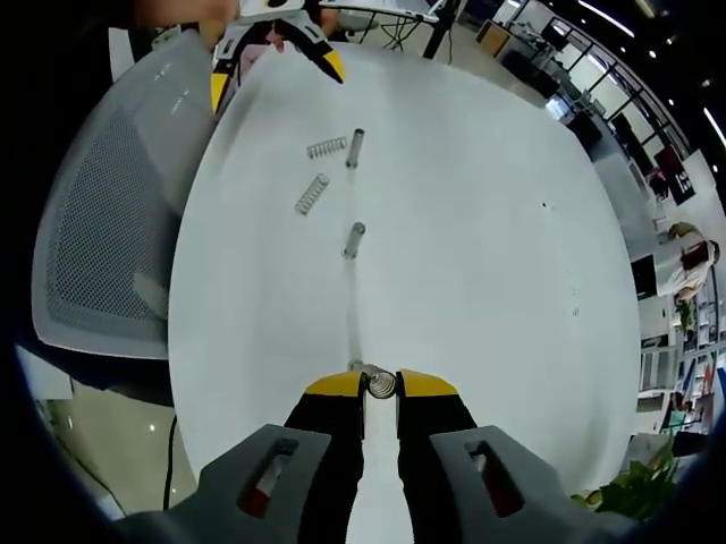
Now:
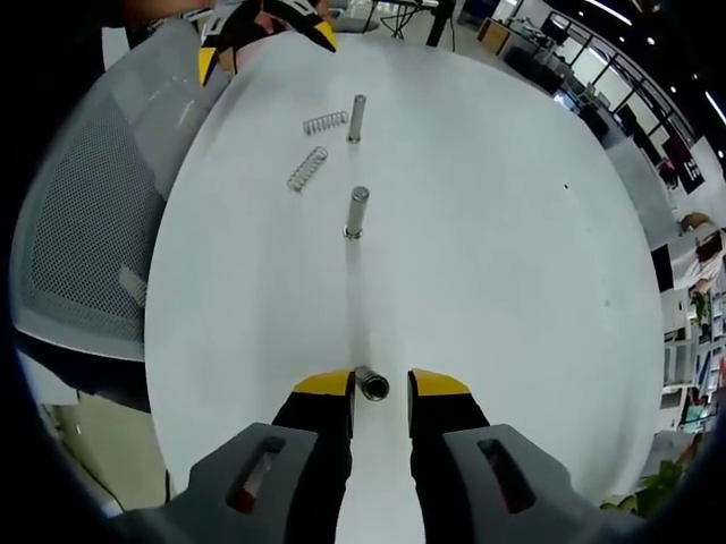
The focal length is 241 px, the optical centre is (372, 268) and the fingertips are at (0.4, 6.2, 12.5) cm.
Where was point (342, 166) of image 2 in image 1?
[341, 190]
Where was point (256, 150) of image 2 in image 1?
[265, 172]
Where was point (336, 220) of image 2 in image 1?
[334, 239]
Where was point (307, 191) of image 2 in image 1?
[311, 213]
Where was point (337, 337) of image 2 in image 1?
[336, 343]
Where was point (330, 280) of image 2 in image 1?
[331, 293]
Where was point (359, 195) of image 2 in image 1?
[357, 230]
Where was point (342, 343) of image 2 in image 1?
[341, 349]
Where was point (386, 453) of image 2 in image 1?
[373, 454]
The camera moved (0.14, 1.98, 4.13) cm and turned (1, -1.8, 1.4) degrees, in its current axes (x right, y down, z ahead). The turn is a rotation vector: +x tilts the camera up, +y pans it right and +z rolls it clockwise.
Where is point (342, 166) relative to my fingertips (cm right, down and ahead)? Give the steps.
Same point in image 1: (341, 190)
Lens distortion: too large to triangulate
Estimated depth ≈ 22.5 cm
Right of the camera ≈ -3.1 cm
Down from the camera ≈ -10.3 cm
Offset = (right, down, depth) − fingertips = (-3.1, -10.3, 22.5) − (0.4, 6.2, 12.5) = (-3.5, -16.5, 10.0) cm
If I closed now, would that point be between the fingertips? no
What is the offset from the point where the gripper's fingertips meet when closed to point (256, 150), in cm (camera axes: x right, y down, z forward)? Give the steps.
Same point in image 1: (265, 172)
Lens distortion: too large to triangulate
Estimated depth ≈ 21.6 cm
Right of the camera ≈ -12.5 cm
Down from the camera ≈ -12.8 cm
Offset = (right, down, depth) − fingertips = (-12.5, -12.8, 21.6) − (0.4, 6.2, 12.5) = (-12.9, -19.0, 9.1) cm
If I closed now, would that point be between the fingertips? no
